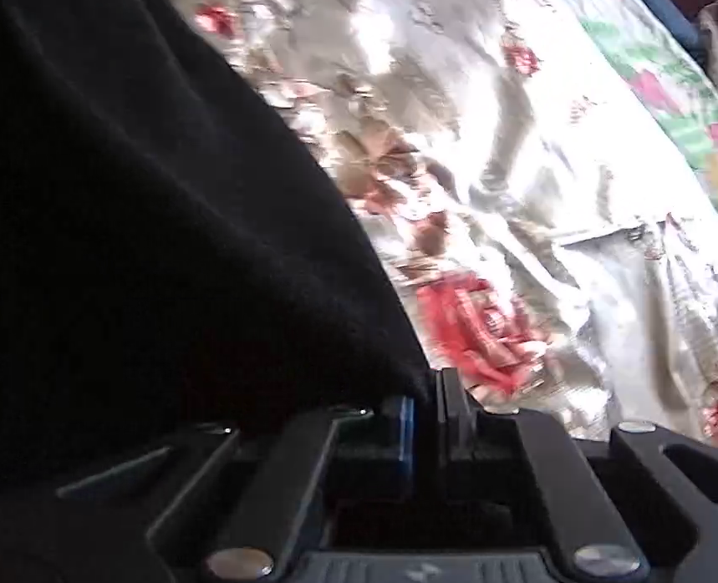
Operator: What's the z-distance of the surface at (280, 66) from the camera? Use meters. Roughly is fine.
Robot: About 0.39 meters
Operator: what's the real distance the surface at (280, 66) to the surface at (510, 224)
Use meters. Roughly is fine.
Robot: About 0.20 meters
Operator: What is the true 3D distance from the surface at (552, 393) to the surface at (519, 425)? Use meters. Roughly is fine.
Robot: About 0.30 meters
Operator: Estimate the camera's range to the surface at (552, 393). Use meters. Roughly is fine.
Robot: About 0.37 meters
Operator: How much is the distance from the surface at (507, 406) to the surface at (160, 462)? Use meters. Roughly is fine.
Robot: About 0.29 meters
Operator: How far away does the surface at (519, 425) sit from the point where this was shot? Use meters. Roughly is fine.
Robot: About 0.09 meters
